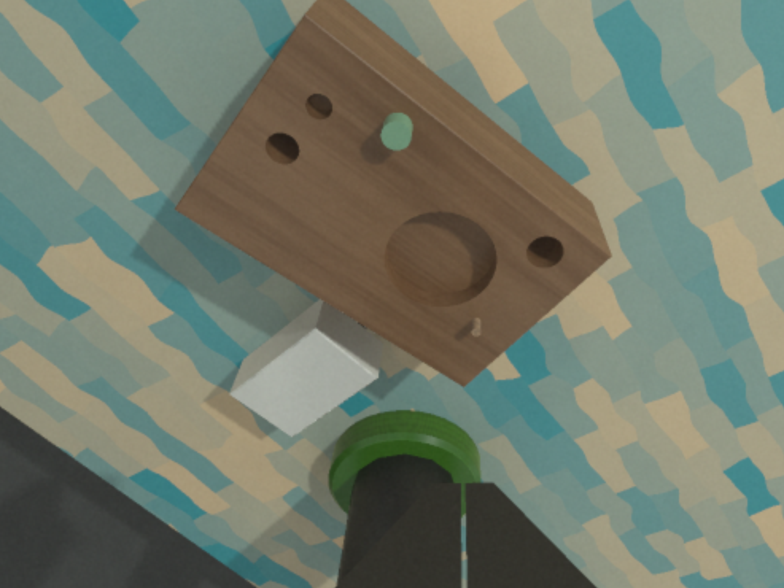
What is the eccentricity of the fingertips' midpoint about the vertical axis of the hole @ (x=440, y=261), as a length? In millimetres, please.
44 mm.

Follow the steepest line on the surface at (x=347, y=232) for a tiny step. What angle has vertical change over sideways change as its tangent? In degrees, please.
0 deg.

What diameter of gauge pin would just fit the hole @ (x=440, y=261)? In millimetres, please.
45 mm.

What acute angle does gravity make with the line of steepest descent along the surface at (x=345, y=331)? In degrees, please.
0 deg.

